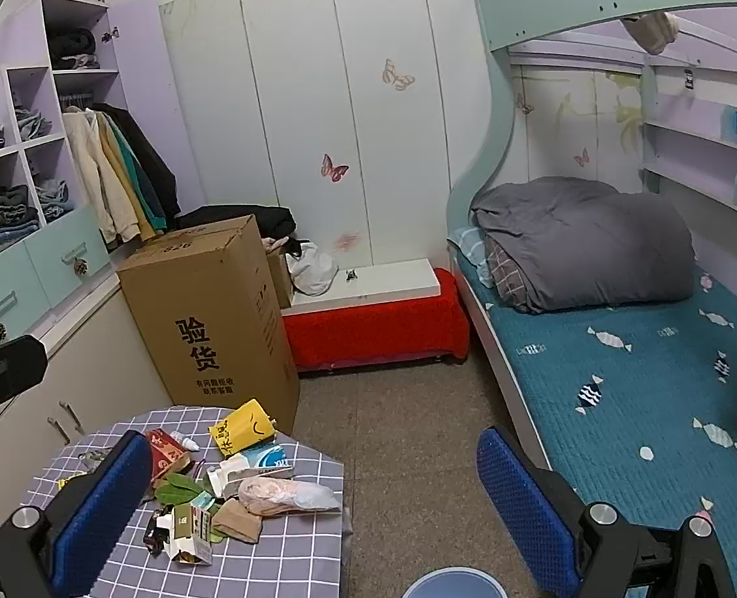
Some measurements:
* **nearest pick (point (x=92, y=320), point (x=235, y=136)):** Point (x=92, y=320)
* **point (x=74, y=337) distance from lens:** 3.1 ft
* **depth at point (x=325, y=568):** 1.3 ft
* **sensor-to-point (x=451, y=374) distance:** 5.8 ft
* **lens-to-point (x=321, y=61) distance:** 5.0 ft
